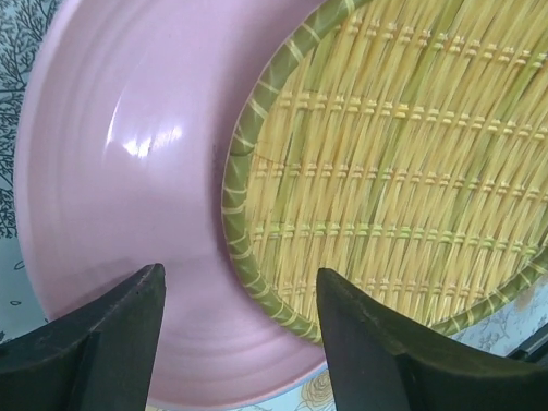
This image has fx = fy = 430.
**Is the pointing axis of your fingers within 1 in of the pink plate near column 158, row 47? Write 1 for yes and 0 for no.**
0

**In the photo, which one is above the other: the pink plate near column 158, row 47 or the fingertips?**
In the photo, the pink plate near column 158, row 47 is above the fingertips.

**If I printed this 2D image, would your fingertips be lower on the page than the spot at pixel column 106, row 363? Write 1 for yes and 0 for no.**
0.

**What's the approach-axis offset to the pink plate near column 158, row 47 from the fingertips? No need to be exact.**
Around 5 cm forward.

